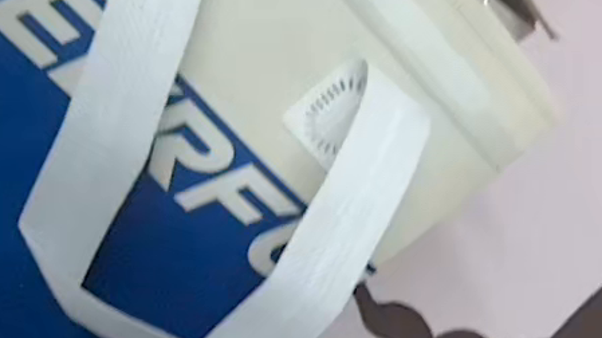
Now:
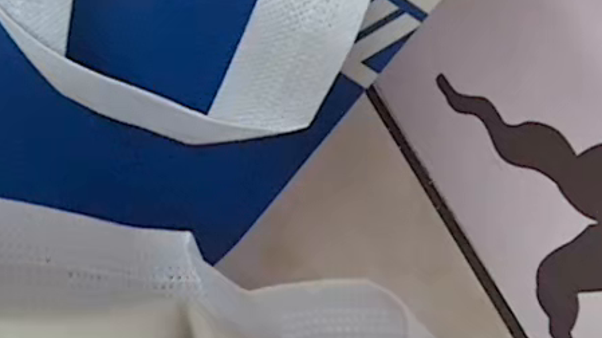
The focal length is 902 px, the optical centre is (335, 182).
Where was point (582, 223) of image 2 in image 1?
out of view
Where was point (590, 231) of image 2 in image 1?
out of view
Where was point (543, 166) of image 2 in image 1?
out of view
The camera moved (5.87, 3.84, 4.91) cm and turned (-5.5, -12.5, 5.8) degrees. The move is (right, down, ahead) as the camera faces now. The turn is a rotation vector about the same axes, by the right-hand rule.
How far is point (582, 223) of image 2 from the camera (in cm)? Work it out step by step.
Match in image 1: out of view, so can't triangulate
Depth by eye ≈ 51.6 cm
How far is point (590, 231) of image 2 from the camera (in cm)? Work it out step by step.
Match in image 1: out of view, so can't triangulate
Depth by eye ≈ 51.4 cm
